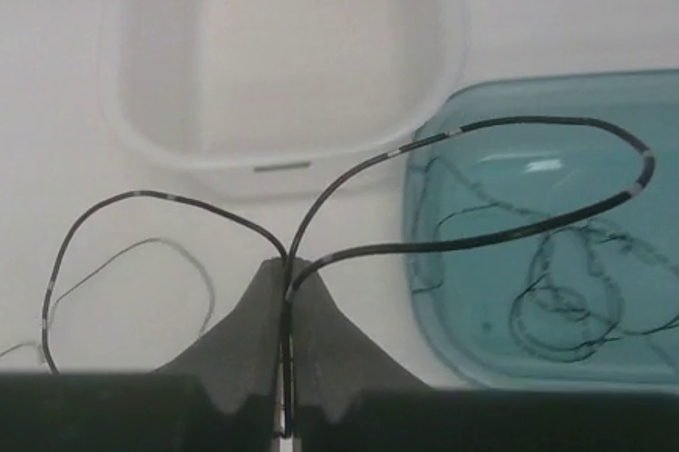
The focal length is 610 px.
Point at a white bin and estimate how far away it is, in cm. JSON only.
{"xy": [283, 28], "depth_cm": 67.2}
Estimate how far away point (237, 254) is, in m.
0.589
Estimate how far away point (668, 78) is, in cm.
53.2
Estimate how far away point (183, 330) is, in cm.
56.9
